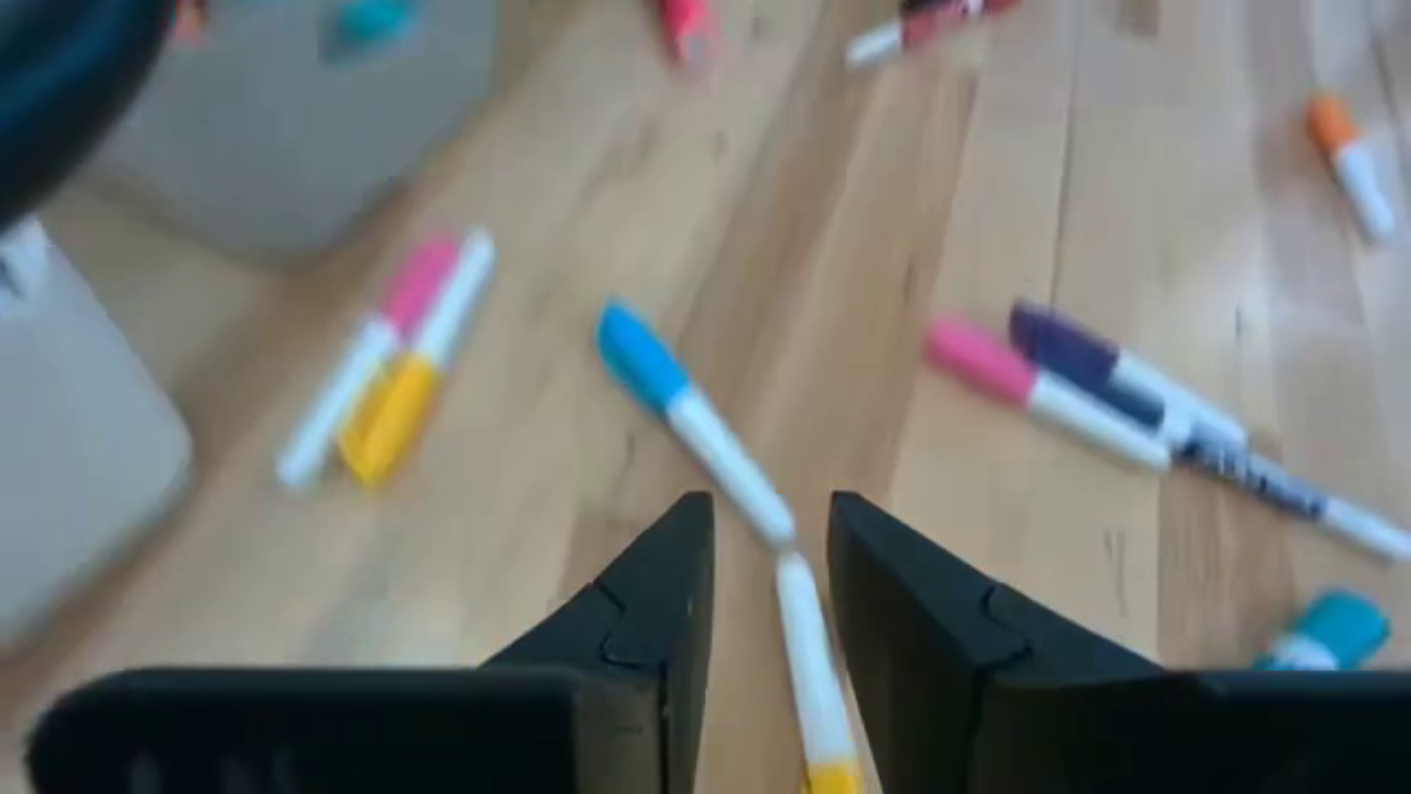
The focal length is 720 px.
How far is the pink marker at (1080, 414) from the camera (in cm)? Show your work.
Actual size ≈ 8.9 cm
Opposite edges: (930, 331), (1169, 464)
Size in the image = √((1169 − 930)² + (464 − 331)²) = 274 px
Depth = focal length × actual size ÷ size in the image = 720 × 8.9 ÷ 274 = 23.4 cm
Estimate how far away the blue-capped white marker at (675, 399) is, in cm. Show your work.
Actual size ≈ 8.6 cm
Opposite edges: (602, 319), (795, 531)
Size in the image = √((795 − 602)² + (531 − 319)²) = 287 px
Depth = focal length × actual size ÷ size in the image = 720 × 8.6 ÷ 287 = 21.6 cm
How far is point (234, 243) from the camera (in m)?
0.223
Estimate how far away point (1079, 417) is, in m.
0.235
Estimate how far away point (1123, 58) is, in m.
0.354
